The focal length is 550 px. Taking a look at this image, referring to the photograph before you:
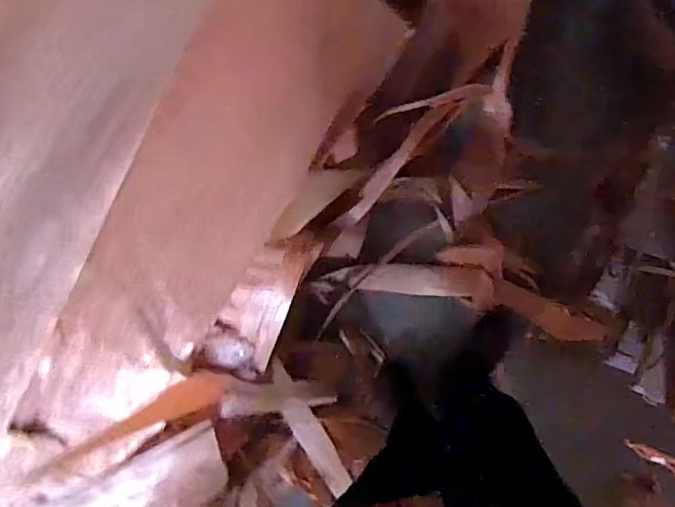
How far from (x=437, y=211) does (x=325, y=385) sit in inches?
18.46

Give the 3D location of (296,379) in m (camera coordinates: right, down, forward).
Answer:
(-0.087, 0.287, 1.249)

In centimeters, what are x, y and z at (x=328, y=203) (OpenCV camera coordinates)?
(-1.0, -8.9, 99.8)

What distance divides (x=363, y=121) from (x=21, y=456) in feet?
2.49

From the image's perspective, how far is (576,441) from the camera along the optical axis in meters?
1.11

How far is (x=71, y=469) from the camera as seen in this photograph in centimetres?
83.3

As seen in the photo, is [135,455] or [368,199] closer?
[135,455]

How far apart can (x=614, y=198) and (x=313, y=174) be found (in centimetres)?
62.0

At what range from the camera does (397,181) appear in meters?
1.23

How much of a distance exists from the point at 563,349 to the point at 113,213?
35.41 inches

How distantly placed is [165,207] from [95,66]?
218 mm

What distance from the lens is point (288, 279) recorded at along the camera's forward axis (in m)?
0.93

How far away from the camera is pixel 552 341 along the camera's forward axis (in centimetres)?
113.4

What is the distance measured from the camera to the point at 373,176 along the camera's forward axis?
1.09 meters

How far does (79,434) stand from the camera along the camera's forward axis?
832 mm

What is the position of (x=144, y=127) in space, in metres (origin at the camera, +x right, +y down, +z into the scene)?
(-0.255, -0.168, 0.791)

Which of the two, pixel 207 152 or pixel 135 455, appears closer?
pixel 207 152

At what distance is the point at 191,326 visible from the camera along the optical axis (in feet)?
2.77

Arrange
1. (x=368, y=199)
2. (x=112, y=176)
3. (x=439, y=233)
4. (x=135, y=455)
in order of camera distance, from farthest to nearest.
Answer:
(x=439, y=233)
(x=368, y=199)
(x=135, y=455)
(x=112, y=176)

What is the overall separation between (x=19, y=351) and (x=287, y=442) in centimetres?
64.6

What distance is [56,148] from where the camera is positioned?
81.1cm

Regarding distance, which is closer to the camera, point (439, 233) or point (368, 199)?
point (368, 199)

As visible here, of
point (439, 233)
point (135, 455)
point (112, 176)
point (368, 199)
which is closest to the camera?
point (112, 176)
